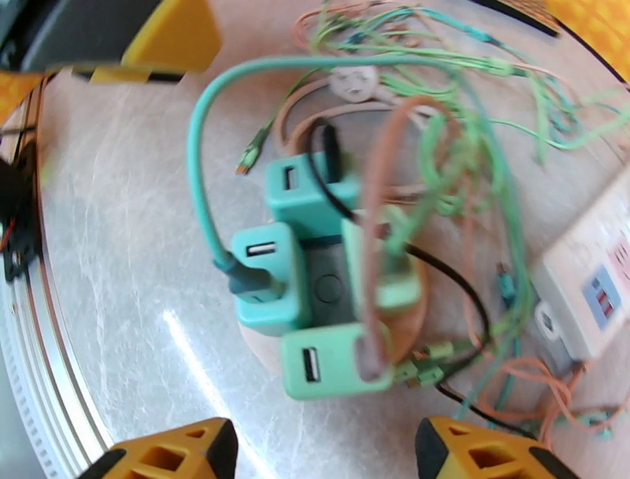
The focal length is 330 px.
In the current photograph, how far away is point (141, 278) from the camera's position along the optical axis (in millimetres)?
206

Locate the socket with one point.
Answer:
(416, 309)

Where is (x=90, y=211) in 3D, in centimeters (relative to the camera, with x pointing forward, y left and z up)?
(22.7, 20.1, 3.9)

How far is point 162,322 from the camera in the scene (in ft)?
0.644

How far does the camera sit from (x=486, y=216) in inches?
8.07

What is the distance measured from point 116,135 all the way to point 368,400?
1.010ft

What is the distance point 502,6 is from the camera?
27.4 centimetres

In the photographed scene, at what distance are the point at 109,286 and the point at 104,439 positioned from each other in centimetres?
11.8

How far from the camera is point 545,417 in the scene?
15.7 centimetres

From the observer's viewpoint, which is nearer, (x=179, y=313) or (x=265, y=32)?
(x=179, y=313)

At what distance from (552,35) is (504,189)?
0.314 m

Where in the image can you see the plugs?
[272,277]

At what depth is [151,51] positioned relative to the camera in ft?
0.228

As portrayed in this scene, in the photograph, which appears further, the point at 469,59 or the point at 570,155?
the point at 570,155

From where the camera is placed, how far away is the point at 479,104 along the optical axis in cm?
23.4

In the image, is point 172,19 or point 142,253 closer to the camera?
point 172,19

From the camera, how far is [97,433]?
0.172 m

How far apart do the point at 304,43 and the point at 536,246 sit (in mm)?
267

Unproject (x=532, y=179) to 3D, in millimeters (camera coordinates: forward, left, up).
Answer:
(211, -159, 60)
